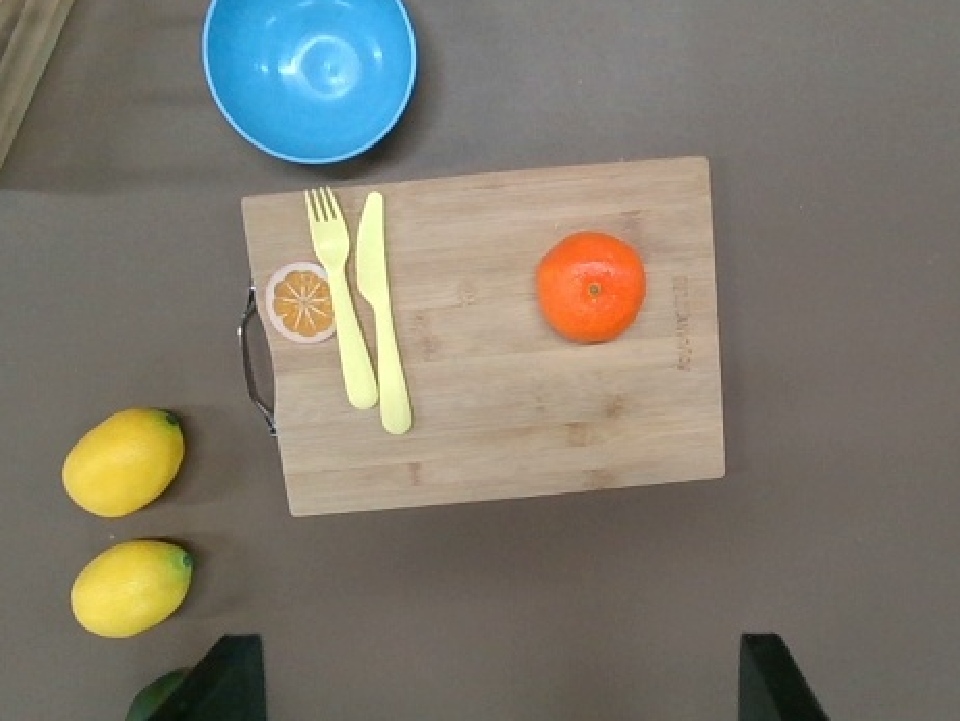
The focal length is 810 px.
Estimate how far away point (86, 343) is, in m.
0.59
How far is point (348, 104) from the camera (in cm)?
55.0
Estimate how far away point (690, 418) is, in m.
0.60
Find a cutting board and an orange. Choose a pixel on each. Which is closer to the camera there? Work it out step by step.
Cutting board: pixel (528, 412), depth ≈ 59.4 cm
Orange: pixel (593, 275), depth ≈ 52.3 cm
Comparison: 52.3 < 59.4
Closer: orange
